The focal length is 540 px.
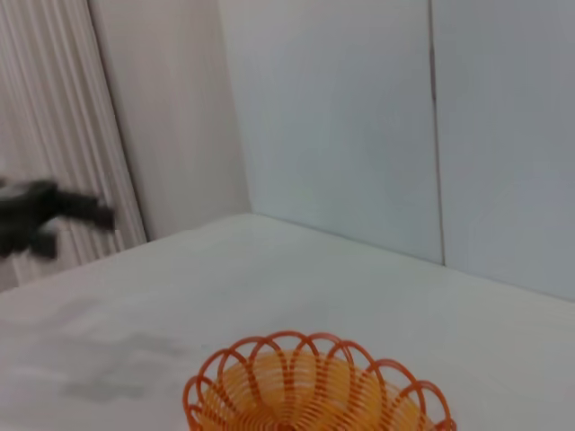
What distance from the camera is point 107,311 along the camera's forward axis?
0.619 metres

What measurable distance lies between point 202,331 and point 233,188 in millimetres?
548

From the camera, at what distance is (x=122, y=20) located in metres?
1.343

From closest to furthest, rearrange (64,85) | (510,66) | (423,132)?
(510,66), (423,132), (64,85)

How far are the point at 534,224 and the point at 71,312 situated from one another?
0.500 m

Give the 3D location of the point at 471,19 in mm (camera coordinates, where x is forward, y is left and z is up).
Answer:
(482, -156, 174)

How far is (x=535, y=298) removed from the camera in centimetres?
50.0

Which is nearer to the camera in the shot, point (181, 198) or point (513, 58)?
point (513, 58)

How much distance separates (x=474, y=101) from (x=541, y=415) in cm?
27.6

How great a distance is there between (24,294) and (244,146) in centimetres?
39.0

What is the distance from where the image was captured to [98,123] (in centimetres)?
165.3

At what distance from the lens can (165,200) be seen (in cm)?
141.5

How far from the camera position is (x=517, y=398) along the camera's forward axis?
37.6 cm

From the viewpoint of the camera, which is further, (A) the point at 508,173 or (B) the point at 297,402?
(A) the point at 508,173

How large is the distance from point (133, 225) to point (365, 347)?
4.588 ft

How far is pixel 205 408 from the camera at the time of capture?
35.8 cm

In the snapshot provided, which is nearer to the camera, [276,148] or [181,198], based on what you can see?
[276,148]

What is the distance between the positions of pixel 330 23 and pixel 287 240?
0.290 metres

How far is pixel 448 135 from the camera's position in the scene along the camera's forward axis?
0.535 metres

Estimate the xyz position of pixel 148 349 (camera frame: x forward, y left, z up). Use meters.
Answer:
(0.517, 0.137, -0.126)

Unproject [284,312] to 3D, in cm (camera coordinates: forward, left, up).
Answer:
(54.5, 0.9, -9.7)

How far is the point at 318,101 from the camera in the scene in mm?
691

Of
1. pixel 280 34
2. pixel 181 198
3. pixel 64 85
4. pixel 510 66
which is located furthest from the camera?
pixel 64 85
